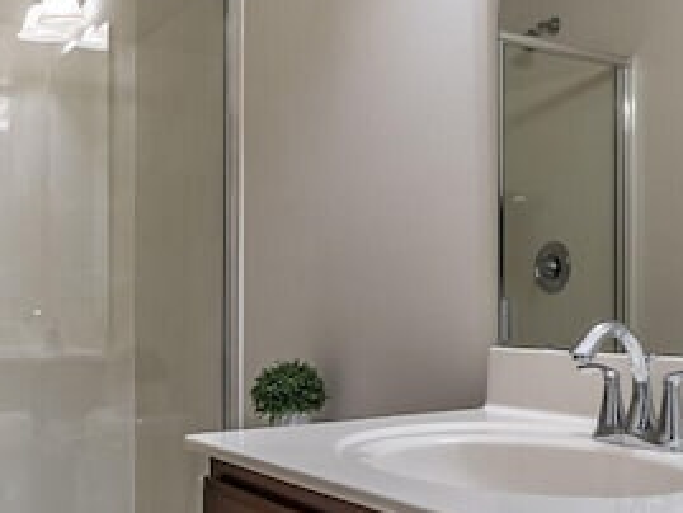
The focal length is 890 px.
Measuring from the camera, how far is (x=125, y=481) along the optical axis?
2.63 meters

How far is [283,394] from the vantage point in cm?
176

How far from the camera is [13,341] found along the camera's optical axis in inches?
99.4

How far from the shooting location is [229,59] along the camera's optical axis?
2400 mm

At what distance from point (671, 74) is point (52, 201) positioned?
6.03 ft

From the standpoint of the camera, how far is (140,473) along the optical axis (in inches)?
103

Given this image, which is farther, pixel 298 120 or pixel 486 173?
pixel 298 120

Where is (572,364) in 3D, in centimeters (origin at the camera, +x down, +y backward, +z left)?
(17, -134, -35)

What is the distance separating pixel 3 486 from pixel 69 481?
174 millimetres

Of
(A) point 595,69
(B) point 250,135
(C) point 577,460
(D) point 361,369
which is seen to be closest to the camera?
(C) point 577,460

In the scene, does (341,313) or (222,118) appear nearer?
(341,313)

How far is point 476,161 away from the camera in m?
1.54

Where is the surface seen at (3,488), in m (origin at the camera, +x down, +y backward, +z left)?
(0.65, -2.52, 0.94)

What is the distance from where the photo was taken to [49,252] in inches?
101

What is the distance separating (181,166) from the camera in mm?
2540

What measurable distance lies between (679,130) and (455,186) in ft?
1.41

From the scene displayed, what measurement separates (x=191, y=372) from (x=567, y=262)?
53.7 inches

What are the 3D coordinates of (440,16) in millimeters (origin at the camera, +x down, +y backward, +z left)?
(-431, -1624, -181)

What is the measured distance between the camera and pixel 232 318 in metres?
2.38

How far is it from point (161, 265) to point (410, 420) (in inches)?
54.1

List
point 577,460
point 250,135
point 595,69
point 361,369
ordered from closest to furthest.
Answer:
point 577,460
point 595,69
point 361,369
point 250,135

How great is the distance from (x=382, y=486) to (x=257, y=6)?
5.50 feet
